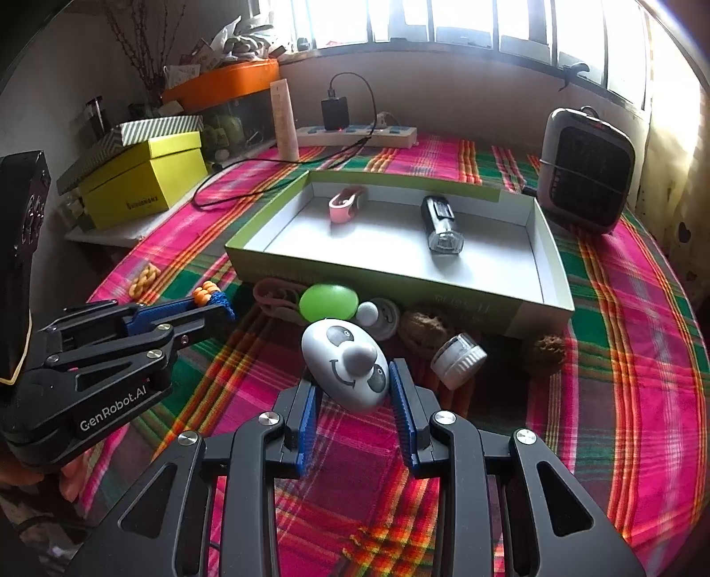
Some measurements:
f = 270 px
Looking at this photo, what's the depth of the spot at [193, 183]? Estimated at 41.1 centimeters.
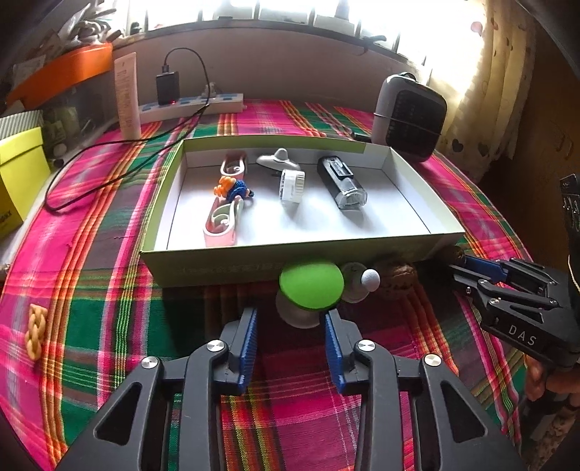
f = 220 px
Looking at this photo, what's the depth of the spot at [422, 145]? Estimated at 28.0 centimeters.
